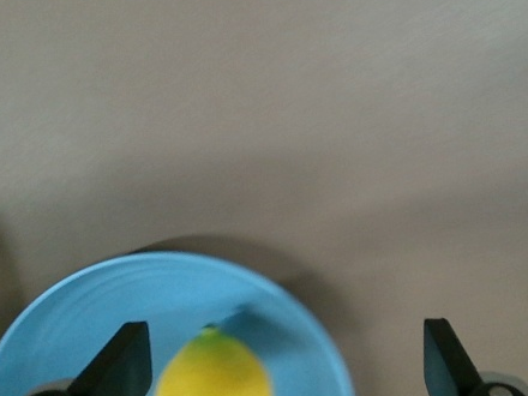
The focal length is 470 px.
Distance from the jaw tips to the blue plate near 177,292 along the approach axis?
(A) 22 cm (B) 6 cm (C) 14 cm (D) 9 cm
(D)
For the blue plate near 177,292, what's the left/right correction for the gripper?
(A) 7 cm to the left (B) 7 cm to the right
(A)
